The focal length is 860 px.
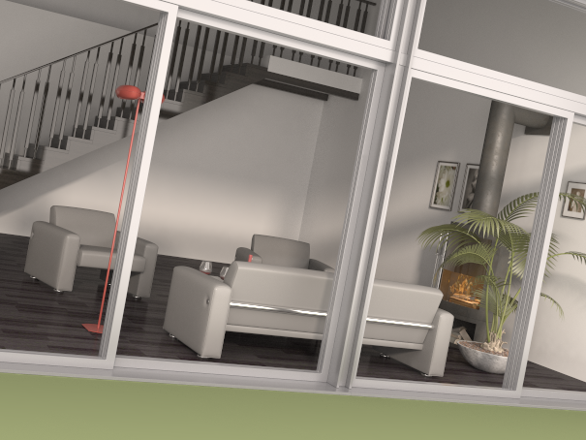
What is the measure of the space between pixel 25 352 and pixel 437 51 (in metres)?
7.43

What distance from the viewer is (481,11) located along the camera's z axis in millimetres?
10206

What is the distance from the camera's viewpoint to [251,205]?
12.8 m

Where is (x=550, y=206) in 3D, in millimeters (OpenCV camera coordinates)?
(1932, -100, 6553)

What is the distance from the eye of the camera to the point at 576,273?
841 cm

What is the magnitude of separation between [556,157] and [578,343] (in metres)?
2.47

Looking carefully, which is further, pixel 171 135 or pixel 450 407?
pixel 171 135

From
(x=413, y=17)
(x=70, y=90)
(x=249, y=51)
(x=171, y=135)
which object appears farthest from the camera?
(x=249, y=51)

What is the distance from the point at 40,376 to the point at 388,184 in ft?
8.39

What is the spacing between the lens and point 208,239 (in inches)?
496

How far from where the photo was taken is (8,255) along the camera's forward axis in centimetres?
923

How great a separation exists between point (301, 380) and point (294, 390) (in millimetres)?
284

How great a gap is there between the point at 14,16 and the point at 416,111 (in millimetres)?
5363

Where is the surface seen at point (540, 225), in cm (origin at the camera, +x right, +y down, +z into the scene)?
(188, 4, 661)

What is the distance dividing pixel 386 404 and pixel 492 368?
2.20 m

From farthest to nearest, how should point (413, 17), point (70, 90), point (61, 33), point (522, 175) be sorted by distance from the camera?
point (61, 33) > point (70, 90) > point (522, 175) > point (413, 17)

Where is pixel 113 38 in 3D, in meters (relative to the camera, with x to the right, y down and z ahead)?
(-2.45, -2.49, 11.59)

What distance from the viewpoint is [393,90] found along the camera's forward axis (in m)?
5.72

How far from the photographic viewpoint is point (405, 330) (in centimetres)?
678

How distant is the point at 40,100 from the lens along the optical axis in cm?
1123

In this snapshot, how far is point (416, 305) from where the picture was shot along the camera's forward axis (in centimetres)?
672

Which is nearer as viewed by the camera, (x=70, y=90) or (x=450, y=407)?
(x=450, y=407)

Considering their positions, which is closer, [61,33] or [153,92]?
[153,92]
